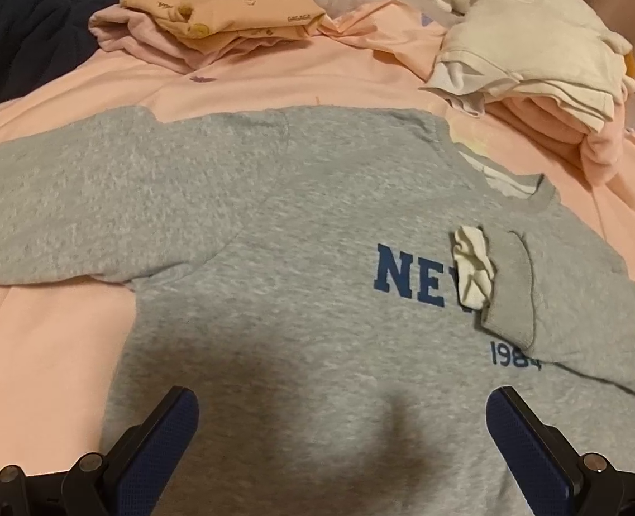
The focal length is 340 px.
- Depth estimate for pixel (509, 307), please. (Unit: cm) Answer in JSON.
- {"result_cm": 19.8}
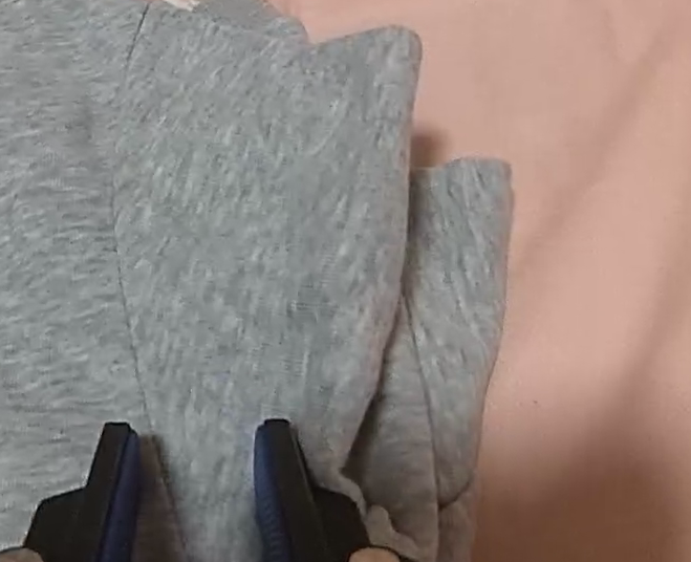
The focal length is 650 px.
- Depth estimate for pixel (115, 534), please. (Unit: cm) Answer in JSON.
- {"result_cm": 8.3}
